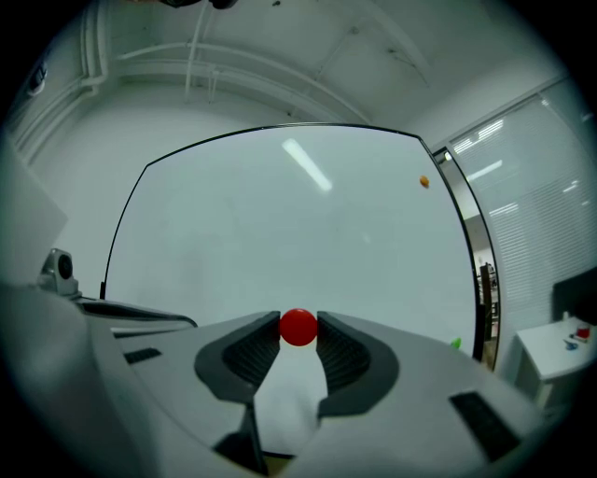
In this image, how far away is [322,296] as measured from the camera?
0.718 feet

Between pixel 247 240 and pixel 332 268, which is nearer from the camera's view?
pixel 332 268

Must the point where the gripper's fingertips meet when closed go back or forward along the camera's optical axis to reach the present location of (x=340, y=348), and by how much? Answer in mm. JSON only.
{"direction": "back", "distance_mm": 37}

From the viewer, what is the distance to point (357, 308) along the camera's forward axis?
8.18 inches

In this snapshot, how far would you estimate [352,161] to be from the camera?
313mm

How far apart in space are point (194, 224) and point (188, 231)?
2.0cm

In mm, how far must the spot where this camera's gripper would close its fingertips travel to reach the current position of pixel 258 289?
140

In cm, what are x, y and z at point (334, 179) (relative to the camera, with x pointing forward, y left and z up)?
(29.6, -7.9, 13.4)

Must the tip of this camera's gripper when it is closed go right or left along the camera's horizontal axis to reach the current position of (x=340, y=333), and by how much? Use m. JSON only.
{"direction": "right", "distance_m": 0.031}

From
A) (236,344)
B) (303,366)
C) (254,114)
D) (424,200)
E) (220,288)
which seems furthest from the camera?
(254,114)

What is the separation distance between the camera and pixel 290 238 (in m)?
0.255

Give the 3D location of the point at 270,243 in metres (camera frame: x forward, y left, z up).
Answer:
(0.255, 0.053, -0.007)

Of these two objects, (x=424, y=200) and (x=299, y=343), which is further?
(x=424, y=200)

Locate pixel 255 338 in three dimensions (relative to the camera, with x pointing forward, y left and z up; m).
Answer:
(0.070, 0.025, -0.057)

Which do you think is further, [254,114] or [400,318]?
[254,114]

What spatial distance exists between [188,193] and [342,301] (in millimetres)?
447

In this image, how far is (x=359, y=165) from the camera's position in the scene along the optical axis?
1.010 ft

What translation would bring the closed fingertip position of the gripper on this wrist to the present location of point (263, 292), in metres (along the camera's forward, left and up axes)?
(0.119, 0.053, -0.037)

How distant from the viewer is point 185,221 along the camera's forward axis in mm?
285

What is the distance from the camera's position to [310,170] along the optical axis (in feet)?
1.014

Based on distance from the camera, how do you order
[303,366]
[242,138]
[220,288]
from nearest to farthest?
[303,366] → [220,288] → [242,138]

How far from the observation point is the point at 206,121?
1039 mm

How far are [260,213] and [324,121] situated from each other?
7.261 feet

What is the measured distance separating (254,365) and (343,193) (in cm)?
30.2

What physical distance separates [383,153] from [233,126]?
1.622m

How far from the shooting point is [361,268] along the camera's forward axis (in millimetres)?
229

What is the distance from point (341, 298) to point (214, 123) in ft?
6.018
